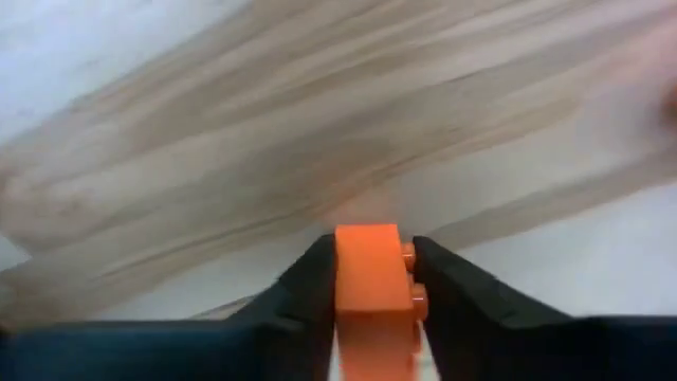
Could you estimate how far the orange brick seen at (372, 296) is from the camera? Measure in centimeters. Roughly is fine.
8cm.
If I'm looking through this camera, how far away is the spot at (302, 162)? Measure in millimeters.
94mm.
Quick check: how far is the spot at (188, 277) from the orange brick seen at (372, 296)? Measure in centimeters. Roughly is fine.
7cm.
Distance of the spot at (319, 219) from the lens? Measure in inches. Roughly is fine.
4in.
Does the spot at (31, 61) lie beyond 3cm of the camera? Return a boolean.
True
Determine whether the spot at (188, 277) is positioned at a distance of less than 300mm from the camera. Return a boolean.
True
